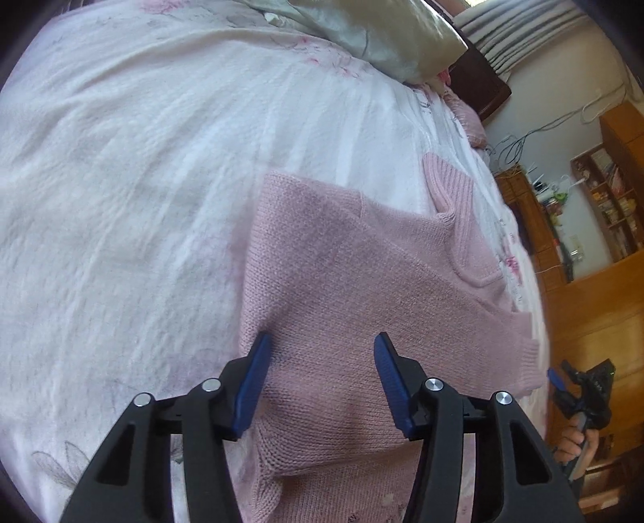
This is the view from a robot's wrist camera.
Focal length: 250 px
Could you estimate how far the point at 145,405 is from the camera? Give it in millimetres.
56 millimetres
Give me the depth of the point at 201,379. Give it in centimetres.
9.5 centimetres
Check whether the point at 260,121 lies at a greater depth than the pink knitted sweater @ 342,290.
yep
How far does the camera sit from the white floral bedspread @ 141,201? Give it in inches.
3.8 inches
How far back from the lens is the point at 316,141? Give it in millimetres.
187 millimetres
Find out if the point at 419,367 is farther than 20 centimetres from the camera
nope
